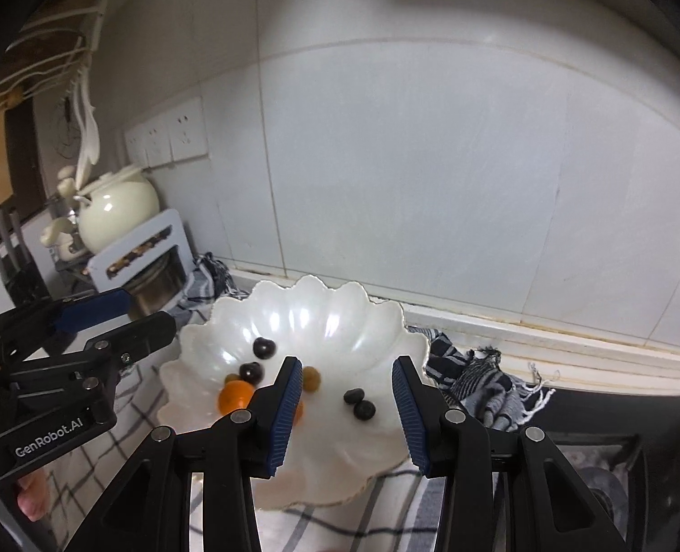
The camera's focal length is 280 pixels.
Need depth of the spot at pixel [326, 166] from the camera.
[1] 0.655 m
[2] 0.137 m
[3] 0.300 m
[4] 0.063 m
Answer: 3
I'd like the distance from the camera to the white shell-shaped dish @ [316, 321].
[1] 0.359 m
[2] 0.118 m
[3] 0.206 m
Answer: 1
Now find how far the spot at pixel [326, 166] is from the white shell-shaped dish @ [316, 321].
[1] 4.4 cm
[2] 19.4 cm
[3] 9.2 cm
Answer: 2
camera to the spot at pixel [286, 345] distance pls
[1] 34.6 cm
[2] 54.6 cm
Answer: 1
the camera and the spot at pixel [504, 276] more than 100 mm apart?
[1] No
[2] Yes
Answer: 2
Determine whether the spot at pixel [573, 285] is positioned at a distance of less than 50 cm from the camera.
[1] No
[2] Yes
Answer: 2
